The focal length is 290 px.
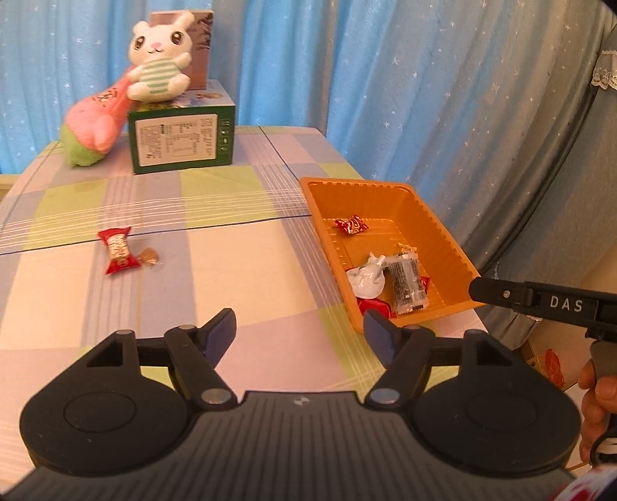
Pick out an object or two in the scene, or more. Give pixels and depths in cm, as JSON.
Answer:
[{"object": "orange tray", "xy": [440, 230], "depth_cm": 42.0}]

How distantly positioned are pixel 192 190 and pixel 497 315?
1311mm

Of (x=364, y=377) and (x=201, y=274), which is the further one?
(x=201, y=274)

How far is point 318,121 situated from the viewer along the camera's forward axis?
79.6 centimetres

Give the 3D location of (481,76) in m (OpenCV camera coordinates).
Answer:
(0.616, -0.567, 0.711)

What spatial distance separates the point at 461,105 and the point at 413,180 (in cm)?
36.1

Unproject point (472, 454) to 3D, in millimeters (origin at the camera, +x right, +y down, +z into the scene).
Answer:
(33, 40, 36)

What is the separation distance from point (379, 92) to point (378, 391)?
3.016 ft

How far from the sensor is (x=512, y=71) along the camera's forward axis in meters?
0.670

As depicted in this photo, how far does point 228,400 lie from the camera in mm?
58

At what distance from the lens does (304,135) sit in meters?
0.753

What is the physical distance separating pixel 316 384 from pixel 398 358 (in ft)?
0.771

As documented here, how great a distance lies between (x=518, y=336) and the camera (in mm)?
1030

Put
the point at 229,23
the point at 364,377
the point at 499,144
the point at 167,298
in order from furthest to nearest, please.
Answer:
the point at 499,144, the point at 229,23, the point at 167,298, the point at 364,377

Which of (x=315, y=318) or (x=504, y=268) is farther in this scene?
(x=504, y=268)

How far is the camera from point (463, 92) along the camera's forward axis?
76.4 cm

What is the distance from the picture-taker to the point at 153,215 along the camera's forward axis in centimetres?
41.8

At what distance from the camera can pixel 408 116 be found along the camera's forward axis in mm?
807
